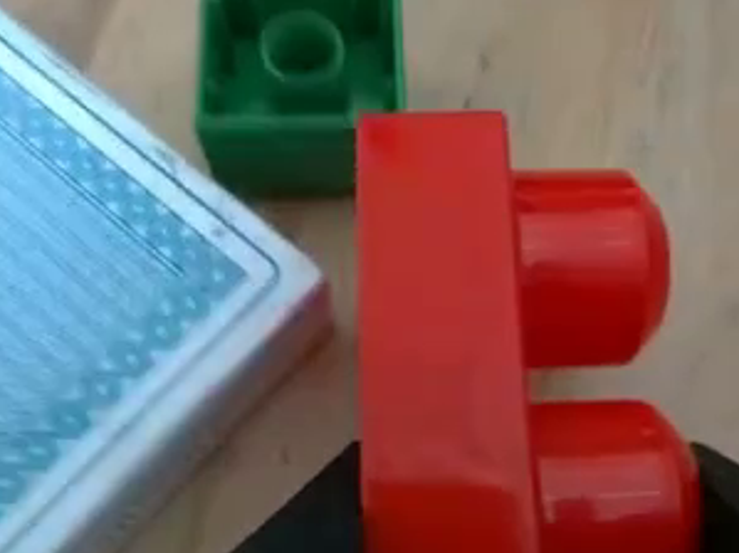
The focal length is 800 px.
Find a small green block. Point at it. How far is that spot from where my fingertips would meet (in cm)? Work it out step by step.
Where the fingertips would meet: at (542, 480), depth: about 10.9 cm
Small green block: at (300, 18), depth: about 12.7 cm
Ahead = object depth - fingertip depth = 12.7 - 10.9 = 1.8 cm
Right of the fingertips: about -3.7 cm
Down from the fingertips: about -7.0 cm
Total distance = sqrt(ahead^2 + right^2 + down^2) = sqrt(1.8^2 + (-3.7)^2 + (-7.0)^2) = 8.1 cm
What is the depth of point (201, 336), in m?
0.11
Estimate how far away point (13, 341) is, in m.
0.11
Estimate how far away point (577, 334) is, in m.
0.10
